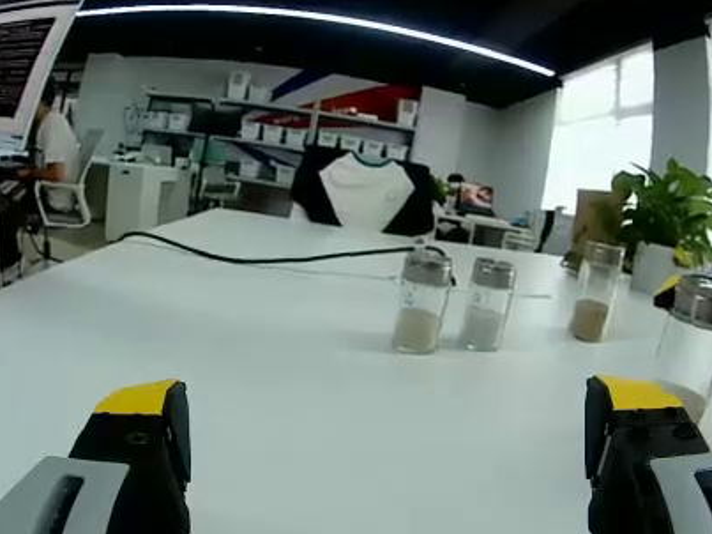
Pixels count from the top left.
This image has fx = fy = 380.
What's the straight distance from the surface at column 431, row 114 over to the surface at column 693, row 250?

4.70m.

What's the straight distance from the surface at column 246, row 338 over to the surface at column 596, row 170?

3.60m.

What's the straight distance from the surface at column 564, row 462 over to the surface at column 410, row 133?

5.09m.

What distance is the surface at column 246, row 338 from the camera at?

0.32m.

If I'm looking through this camera, how far away is the surface at column 693, row 250?

0.67m.

What's the depth of the surface at column 431, row 114 in this frame?

4.86m.

